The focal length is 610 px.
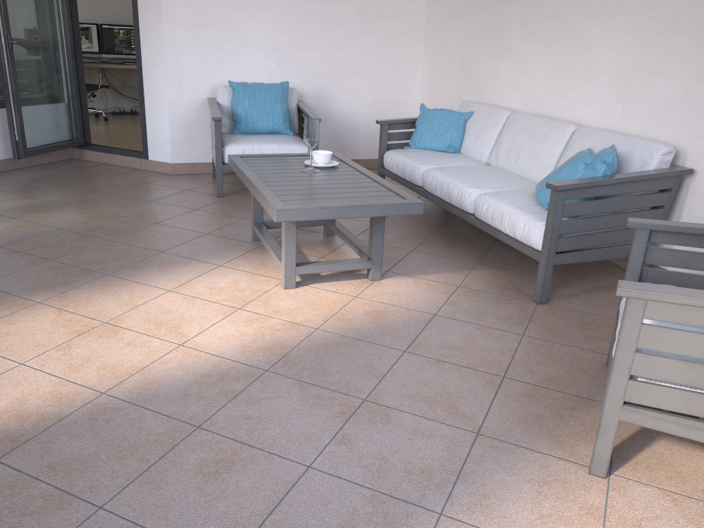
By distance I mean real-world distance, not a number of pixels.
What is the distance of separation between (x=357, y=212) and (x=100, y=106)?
7.84 meters

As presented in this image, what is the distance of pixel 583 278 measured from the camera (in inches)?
132

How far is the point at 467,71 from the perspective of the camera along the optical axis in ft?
16.2

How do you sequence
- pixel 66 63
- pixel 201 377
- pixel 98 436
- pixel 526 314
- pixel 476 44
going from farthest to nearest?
1. pixel 66 63
2. pixel 476 44
3. pixel 526 314
4. pixel 201 377
5. pixel 98 436

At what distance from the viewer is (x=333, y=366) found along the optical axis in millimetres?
2323

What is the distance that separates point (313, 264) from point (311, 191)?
1.18 feet

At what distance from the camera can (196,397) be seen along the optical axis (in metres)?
2.09

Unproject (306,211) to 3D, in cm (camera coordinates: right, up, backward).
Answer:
(-20, 23, -266)

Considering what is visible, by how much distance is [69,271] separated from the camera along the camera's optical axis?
3086 mm

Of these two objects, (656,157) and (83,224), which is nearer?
(656,157)

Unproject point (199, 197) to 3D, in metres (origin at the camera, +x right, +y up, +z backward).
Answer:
(-1.14, 0.50, -4.56)

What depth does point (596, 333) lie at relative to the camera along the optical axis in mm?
2699

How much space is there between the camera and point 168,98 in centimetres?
500

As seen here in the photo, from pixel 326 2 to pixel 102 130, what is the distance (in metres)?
4.01

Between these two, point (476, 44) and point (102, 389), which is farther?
point (476, 44)

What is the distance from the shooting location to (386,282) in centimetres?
314

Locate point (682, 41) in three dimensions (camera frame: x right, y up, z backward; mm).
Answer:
(1645, 1108, -3037)

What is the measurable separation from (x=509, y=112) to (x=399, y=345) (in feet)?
7.61

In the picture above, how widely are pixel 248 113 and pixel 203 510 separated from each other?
3696 mm

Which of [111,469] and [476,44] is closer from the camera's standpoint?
[111,469]

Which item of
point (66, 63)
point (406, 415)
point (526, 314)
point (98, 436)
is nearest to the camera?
point (98, 436)

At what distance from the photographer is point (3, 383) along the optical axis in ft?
6.94

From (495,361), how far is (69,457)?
5.06ft
